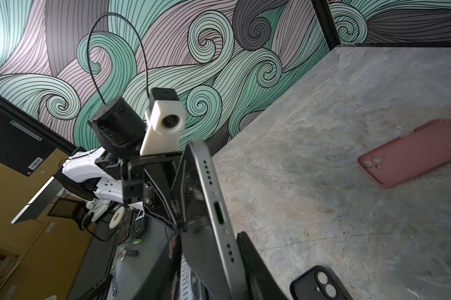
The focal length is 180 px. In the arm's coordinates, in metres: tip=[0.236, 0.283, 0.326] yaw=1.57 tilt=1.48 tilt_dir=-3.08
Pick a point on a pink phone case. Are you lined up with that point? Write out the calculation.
Pink phone case: pixel (406, 161)
Spot straight below the gripper: below the image
Error right in the image ≈ 0.226 m
Error up in the image ≈ 0.193 m
Image right, in the arm's axes = (cos(yaw), sin(yaw)) = (cos(1.57), sin(1.57)) = (0.001, 1.000)
Image up, in the arm's axes = (-sin(yaw), cos(yaw)) = (-1.000, 0.001)
Move = error right × image right + error up × image up = 0.226 × (0.001, 1.000) + 0.193 × (-1.000, 0.001) = (-0.193, 0.226) m
Target = tip + move = (0.236, 0.283) + (-0.193, 0.226) = (0.043, 0.509) m
Distance to move = √((-0.193)² + 0.226²) = 0.297 m
Lined up (within 0.02 m)? 0.297 ≥ 0.02, so no
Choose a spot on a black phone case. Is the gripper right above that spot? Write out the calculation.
Black phone case: pixel (303, 286)
Spot straight below the gripper: below the image
Error right in the image ≈ -0.030 m
Error up in the image ≈ 0.076 m
Image right, in the arm's axes = (cos(yaw), sin(yaw)) = (cos(1.57), sin(1.57)) = (0.001, 1.000)
Image up, in the arm's axes = (-sin(yaw), cos(yaw)) = (-1.000, 0.001)
Move = error right × image right + error up × image up = -0.030 × (0.001, 1.000) + 0.076 × (-1.000, 0.001) = (-0.076, -0.030) m
Target = tip + move = (0.236, 0.283) + (-0.076, -0.030) = (0.160, 0.253) m
Distance to move = √((-0.076)² + (-0.030)²) = 0.082 m
Lined up (within 0.02 m)? 0.082 ≥ 0.02, so no
